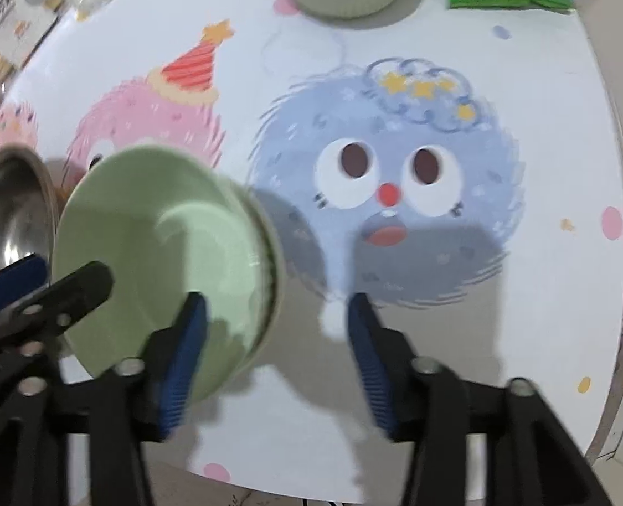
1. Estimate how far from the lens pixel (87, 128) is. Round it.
24 centimetres
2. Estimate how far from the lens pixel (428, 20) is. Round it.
20 centimetres
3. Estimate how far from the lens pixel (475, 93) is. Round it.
19 centimetres
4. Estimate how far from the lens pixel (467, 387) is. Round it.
8 centimetres
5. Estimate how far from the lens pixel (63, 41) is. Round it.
25 centimetres
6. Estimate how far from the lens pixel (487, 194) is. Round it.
19 centimetres
